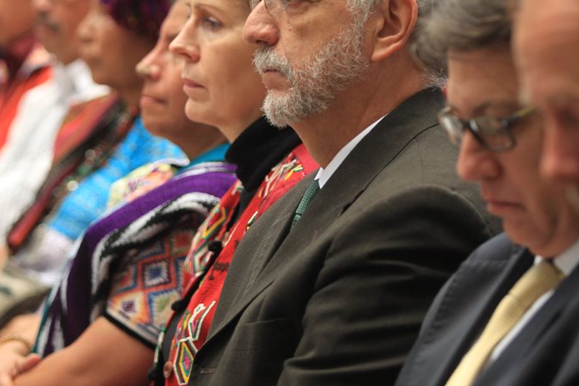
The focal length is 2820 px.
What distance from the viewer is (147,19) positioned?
7666 mm

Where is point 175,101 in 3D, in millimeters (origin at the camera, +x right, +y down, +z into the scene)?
(-274, -221, 6773)

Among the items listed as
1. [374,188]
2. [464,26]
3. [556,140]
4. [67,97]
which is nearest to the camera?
[556,140]

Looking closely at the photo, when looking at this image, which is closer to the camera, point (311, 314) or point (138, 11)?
point (311, 314)

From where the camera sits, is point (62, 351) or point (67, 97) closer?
point (62, 351)

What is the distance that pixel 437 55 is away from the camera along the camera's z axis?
3.99 metres

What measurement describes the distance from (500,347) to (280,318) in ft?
2.90

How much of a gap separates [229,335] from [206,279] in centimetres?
86

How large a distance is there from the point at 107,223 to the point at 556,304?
9.75 feet

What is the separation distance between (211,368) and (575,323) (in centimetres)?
154

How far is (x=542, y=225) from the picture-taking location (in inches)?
146

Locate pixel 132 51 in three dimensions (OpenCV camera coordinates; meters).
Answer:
(-0.43, -0.39, 7.66)

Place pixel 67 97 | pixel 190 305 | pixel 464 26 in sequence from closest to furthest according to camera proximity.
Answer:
pixel 464 26, pixel 190 305, pixel 67 97

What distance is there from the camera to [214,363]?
194 inches

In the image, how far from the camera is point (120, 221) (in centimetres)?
648

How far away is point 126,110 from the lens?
8077 millimetres

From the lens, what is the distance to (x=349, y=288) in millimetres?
4312

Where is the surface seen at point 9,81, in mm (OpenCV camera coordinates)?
(-1075, -430, 10805)

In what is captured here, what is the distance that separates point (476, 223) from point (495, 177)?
0.55 metres

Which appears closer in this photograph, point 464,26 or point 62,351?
point 464,26

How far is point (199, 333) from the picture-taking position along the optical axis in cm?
556

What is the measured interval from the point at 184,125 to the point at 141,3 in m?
0.93

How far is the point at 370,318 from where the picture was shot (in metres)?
4.30
